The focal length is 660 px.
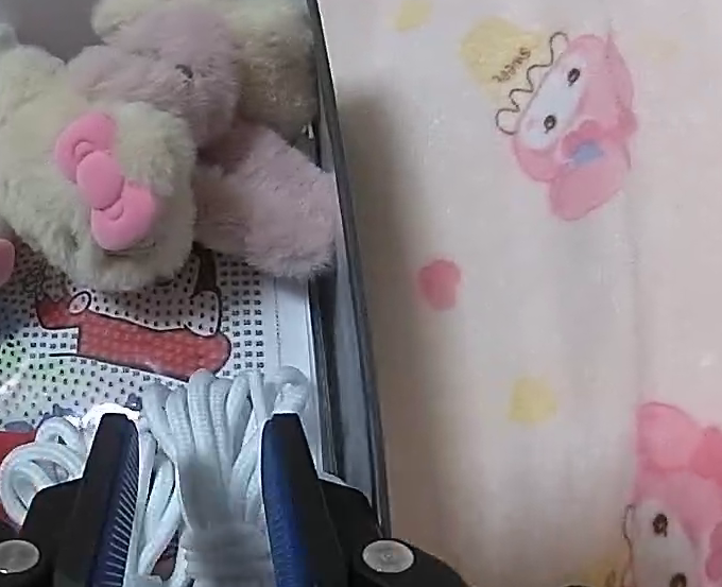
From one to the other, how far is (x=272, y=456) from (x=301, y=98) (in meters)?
0.12

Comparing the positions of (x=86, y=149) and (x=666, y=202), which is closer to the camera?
(x=86, y=149)

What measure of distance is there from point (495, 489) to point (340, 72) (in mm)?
165

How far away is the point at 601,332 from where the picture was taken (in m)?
0.21

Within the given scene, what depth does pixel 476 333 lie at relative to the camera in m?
0.21

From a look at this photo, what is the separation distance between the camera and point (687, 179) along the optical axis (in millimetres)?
227

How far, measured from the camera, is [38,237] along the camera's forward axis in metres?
0.16

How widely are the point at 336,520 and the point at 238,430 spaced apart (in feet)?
0.22

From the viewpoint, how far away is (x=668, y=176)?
229 millimetres

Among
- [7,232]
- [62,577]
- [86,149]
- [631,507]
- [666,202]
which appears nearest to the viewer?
[62,577]

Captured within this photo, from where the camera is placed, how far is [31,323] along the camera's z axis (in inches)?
7.30

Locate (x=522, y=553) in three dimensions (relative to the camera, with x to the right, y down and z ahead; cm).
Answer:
(5.2, 7.6, 18.3)

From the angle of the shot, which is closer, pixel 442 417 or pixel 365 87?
pixel 442 417

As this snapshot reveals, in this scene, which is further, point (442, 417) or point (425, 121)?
point (425, 121)

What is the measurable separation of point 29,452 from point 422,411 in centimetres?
11.5

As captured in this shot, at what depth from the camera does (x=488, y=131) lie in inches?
9.63

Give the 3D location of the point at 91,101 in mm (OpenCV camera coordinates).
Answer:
(-66, -49, 150)

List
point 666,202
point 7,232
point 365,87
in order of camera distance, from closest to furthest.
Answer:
point 7,232 < point 666,202 < point 365,87

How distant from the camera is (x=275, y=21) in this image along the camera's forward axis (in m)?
0.17

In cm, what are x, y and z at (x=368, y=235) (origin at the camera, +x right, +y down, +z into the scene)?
(0.3, -2.0, 22.5)

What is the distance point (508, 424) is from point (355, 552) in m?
0.12

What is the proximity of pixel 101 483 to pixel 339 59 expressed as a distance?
0.681 ft

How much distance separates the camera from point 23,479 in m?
0.14
